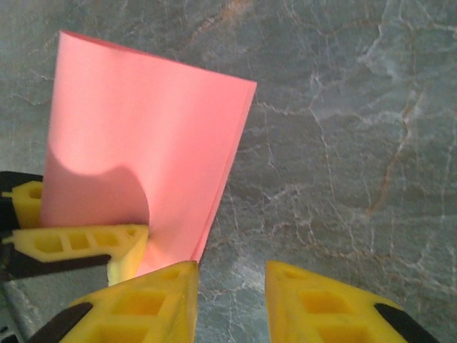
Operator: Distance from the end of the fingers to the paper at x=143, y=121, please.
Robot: 0.075 m
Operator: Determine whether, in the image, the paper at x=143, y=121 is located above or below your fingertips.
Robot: above
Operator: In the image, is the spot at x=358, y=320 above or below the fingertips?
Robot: below
